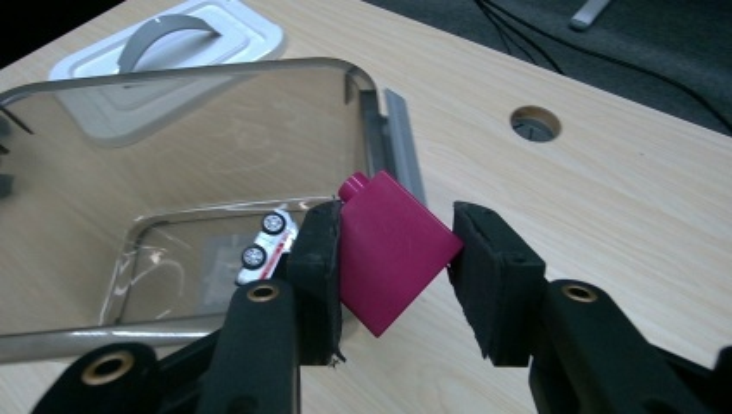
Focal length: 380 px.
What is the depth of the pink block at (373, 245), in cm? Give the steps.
Real size ~ 2.7 cm
Edge pixels: (343, 217), (421, 290)
Size in the image = sqrt((421 - 343)**2 + (290 - 217)**2) = 107 px
Distance from the camera = focal length * real size / size in the image = 380 * 2.7 / 107 = 9.6 cm
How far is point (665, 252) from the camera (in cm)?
29.4
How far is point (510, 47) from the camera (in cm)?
143.7
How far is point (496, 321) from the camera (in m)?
0.075
